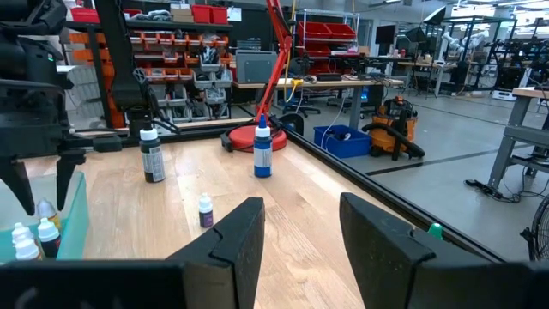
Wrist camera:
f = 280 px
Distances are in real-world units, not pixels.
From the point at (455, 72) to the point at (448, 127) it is 1.60 m.
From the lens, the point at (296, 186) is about 0.50 m away.
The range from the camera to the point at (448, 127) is 4.10 m.
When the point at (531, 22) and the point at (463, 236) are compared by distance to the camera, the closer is the point at (463, 236).
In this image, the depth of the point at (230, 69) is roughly 2.36 m.
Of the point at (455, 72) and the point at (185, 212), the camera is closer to the point at (185, 212).
